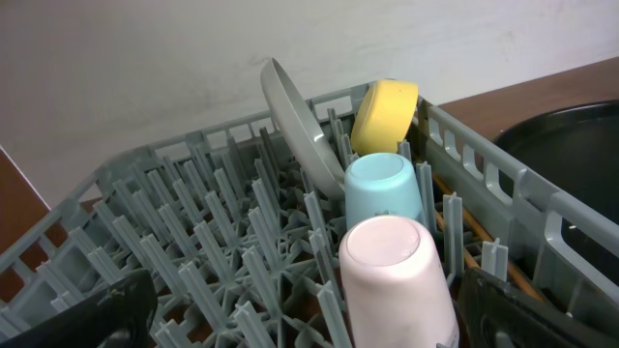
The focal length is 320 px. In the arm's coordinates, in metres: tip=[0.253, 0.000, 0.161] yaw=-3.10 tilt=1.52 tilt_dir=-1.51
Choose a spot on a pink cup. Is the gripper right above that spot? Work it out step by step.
Pink cup: at (393, 271)
Spot straight below the gripper: below the image
Error right in the image: about 0.030 m
Error up in the image: about 0.057 m
Image right, in the arm's axes = (cos(yaw), sin(yaw)) = (cos(-3.10), sin(-3.10)) = (-0.999, -0.042)
Image up, in the arm's axes = (-sin(yaw), cos(yaw)) = (0.042, -0.999)
Move = error right * image right + error up * image up = 0.030 * (-0.999, -0.042) + 0.057 * (0.042, -0.999) = (-0.028, -0.058) m
Goal = tip + move = (0.253, 0.000) + (-0.028, -0.058) = (0.225, -0.058) m
Length of the move = sqrt((-0.028)^2 + (-0.058)^2) = 0.064 m
Lined up (within 0.02 m)? 0.064 >= 0.02, so no
